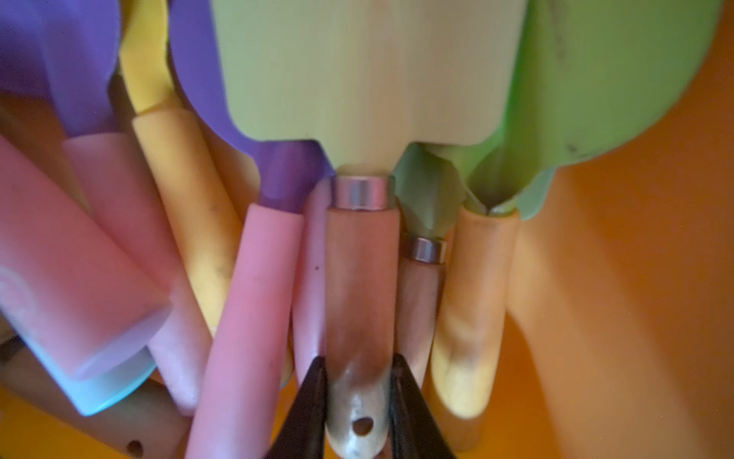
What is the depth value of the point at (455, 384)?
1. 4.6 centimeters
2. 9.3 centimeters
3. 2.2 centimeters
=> 2
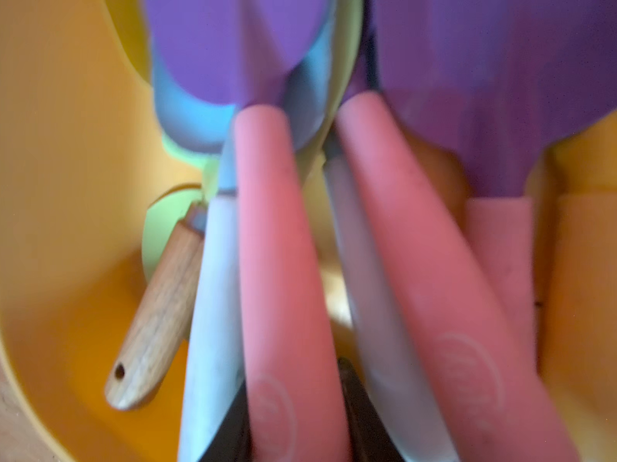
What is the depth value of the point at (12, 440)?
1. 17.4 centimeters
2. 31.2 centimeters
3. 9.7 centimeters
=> 2
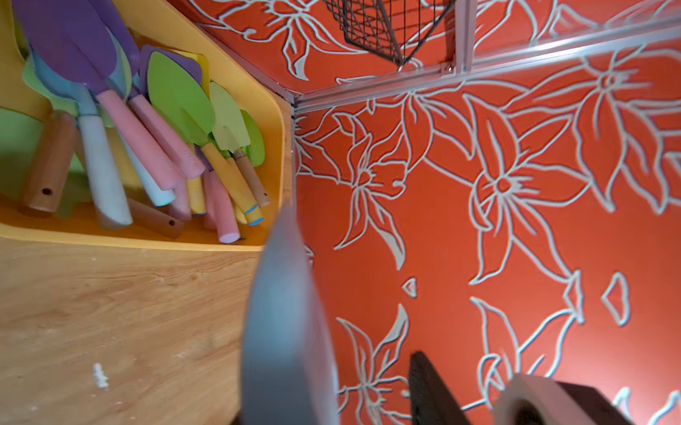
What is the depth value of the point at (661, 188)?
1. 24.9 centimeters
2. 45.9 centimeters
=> 2
